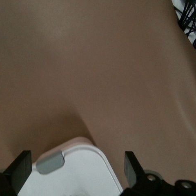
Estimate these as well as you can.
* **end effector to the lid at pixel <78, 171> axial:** 7.6in
